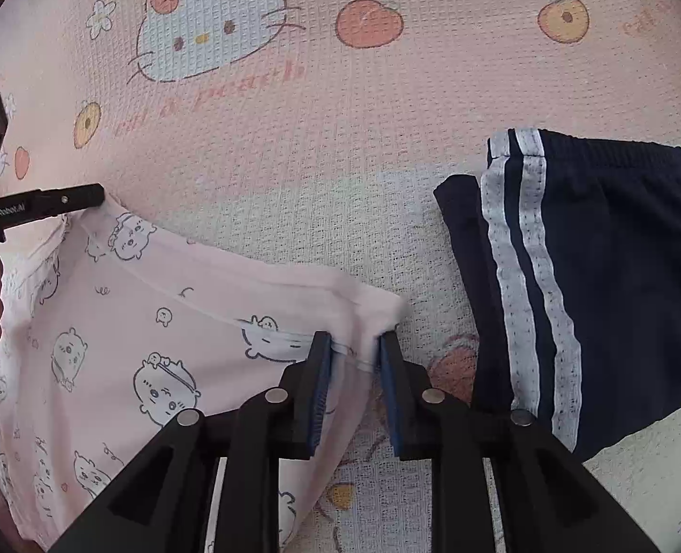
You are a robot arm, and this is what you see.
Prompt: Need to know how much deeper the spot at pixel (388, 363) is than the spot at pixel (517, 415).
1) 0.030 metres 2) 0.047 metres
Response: 1)

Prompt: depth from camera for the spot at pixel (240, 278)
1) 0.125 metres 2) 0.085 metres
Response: 1)

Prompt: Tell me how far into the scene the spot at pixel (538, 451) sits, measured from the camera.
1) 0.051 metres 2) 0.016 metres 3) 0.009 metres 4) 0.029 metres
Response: 1)

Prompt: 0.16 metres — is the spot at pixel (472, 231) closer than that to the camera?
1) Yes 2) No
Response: 1)

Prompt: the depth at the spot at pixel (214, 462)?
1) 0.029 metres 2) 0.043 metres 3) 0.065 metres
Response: 3)

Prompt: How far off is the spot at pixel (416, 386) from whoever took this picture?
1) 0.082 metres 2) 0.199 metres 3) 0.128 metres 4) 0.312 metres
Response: 1)

